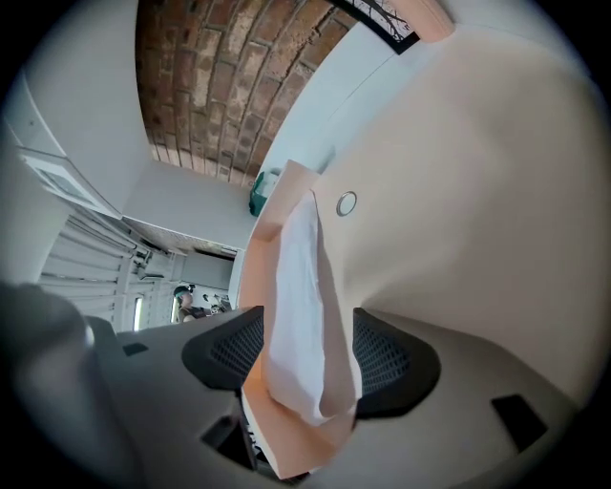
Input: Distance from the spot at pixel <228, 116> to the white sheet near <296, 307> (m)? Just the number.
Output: 0.512
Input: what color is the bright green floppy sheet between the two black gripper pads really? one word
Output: white
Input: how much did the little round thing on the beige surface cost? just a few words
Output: can't tell from the photo
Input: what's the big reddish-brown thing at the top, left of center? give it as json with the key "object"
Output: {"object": "brick wall"}
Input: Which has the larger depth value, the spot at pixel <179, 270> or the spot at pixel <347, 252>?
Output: spot at pixel <179, 270>
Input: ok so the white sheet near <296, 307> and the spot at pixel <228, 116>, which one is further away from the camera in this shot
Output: spot at pixel <228, 116>
